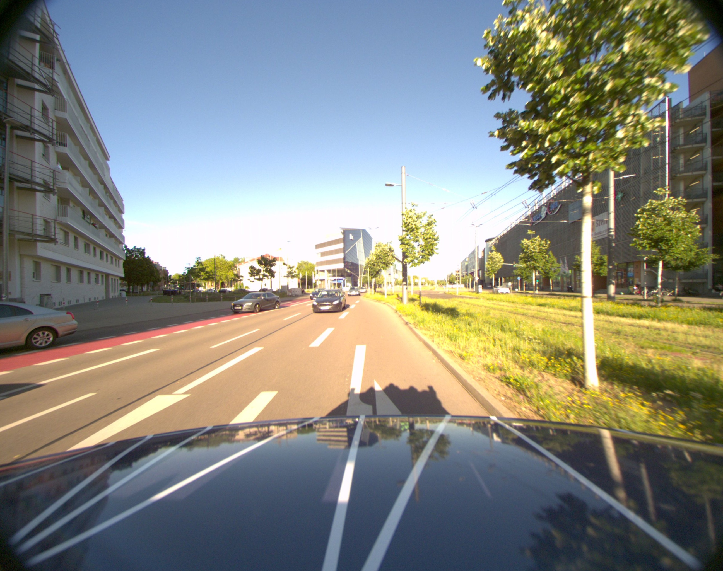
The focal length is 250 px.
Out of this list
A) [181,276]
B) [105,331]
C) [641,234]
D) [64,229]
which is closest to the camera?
[105,331]

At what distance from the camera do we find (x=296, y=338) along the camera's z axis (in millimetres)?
8613

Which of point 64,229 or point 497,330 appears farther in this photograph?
point 64,229

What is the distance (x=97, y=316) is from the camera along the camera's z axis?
16355mm

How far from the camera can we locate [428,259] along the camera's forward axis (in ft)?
45.7

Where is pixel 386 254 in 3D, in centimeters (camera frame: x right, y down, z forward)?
(245, -343, 2595)

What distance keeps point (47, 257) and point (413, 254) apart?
82.6 feet

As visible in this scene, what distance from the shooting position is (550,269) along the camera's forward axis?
1690 inches

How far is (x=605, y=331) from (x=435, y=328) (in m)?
6.24

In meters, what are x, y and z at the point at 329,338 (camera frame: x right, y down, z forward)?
(-1.10, 1.65, 8.44)

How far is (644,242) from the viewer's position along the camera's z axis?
14.1m

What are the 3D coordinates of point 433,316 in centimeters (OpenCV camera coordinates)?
(329, 132, 1190)

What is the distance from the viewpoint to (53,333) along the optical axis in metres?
7.81

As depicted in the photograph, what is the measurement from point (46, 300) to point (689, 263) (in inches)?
2039

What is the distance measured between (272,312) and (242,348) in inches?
433

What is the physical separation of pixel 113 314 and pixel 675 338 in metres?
27.9

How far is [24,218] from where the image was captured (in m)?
16.2

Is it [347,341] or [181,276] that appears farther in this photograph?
[181,276]

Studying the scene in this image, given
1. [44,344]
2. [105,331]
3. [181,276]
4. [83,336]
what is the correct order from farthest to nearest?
1. [181,276]
2. [105,331]
3. [83,336]
4. [44,344]

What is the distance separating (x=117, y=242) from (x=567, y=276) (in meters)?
79.8

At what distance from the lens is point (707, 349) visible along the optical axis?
22.1ft

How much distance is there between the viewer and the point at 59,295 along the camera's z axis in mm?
21210

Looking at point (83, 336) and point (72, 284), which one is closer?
point (83, 336)
